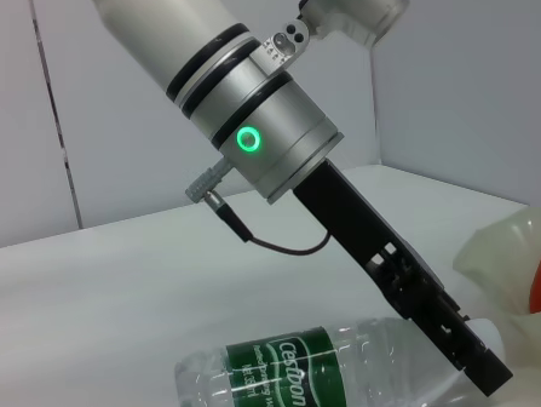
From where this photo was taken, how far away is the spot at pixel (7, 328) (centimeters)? Maybe 59.9 centimeters.
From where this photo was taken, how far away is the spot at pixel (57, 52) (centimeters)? Maybe 80.8 centimeters.
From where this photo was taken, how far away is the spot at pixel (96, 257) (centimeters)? Maybe 75.3 centimeters.
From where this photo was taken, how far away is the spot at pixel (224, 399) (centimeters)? Maybe 36.4 centimeters.
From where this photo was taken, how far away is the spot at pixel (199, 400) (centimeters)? Maybe 37.0 centimeters.
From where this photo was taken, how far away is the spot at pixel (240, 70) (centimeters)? Maybe 36.1 centimeters.
